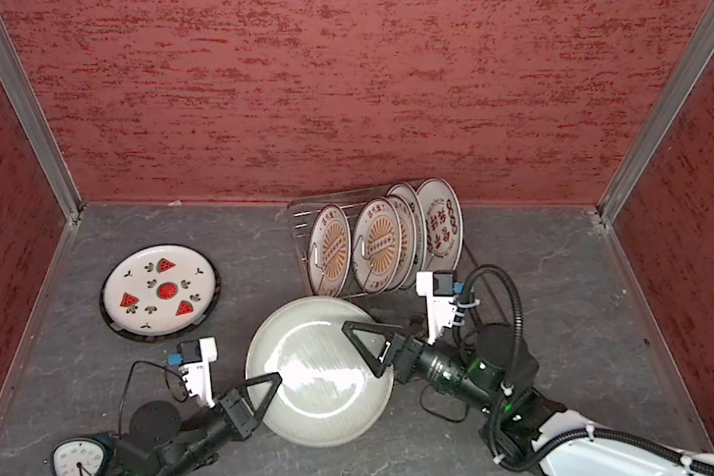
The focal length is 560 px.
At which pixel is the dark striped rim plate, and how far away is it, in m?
(154, 291), 1.081 m
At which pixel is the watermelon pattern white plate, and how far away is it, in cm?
(154, 291), 108.1 cm
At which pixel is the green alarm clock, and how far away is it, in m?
(85, 468), 0.827 m
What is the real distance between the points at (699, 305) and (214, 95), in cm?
95.9
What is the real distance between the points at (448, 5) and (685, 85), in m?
0.485
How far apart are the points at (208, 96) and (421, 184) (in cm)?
44.0
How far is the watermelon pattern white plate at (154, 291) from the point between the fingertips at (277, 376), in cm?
40.2
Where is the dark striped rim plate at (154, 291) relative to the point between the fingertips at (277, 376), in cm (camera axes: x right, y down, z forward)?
-25.7, -10.4, 29.1
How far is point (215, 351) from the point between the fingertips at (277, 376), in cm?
10.0
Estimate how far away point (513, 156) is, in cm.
118.6
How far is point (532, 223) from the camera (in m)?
1.225
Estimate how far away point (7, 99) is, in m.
1.036
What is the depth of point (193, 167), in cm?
120.4
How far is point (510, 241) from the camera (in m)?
1.191
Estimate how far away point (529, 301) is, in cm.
109.8
